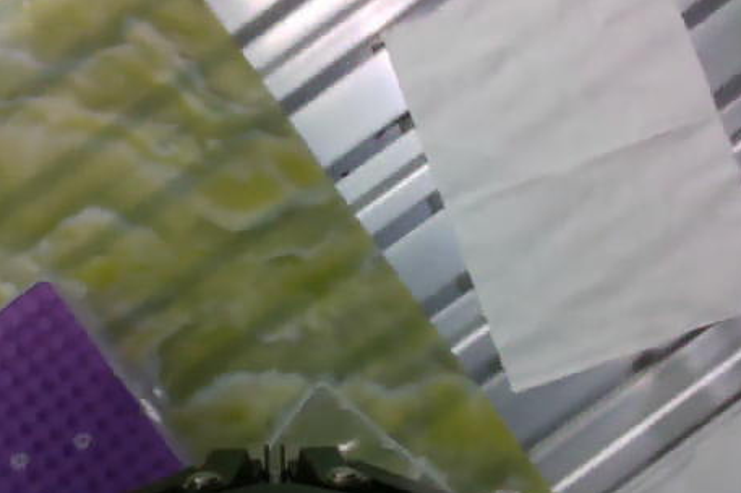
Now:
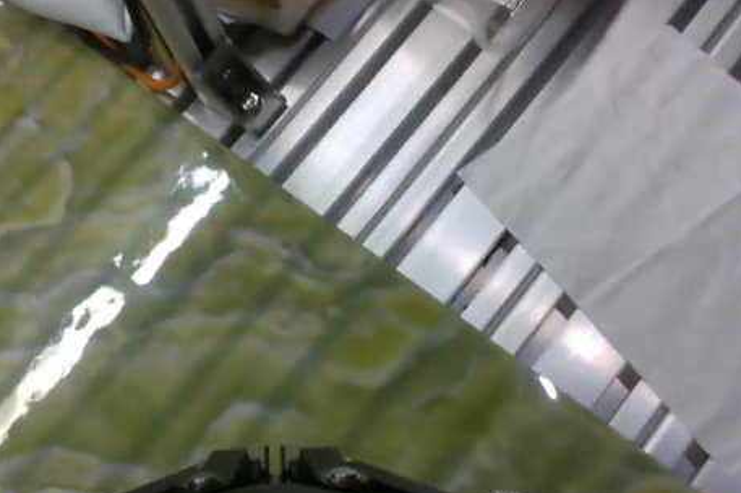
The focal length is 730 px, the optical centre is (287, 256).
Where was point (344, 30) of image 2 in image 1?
out of view
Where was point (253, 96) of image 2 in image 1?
out of view
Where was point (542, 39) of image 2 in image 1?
out of view
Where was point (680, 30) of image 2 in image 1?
out of view
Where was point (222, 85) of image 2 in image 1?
out of view
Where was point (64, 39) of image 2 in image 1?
out of view
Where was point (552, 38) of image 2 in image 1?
out of view
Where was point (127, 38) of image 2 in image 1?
out of view
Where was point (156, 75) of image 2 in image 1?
out of view
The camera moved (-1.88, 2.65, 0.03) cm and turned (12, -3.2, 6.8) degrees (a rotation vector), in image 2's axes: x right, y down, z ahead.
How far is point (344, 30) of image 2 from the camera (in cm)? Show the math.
In image 1: out of view, so can't triangulate
Depth ~ 42.6 cm
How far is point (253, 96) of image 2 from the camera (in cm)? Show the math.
In image 1: out of view, so can't triangulate
Depth ~ 40.9 cm
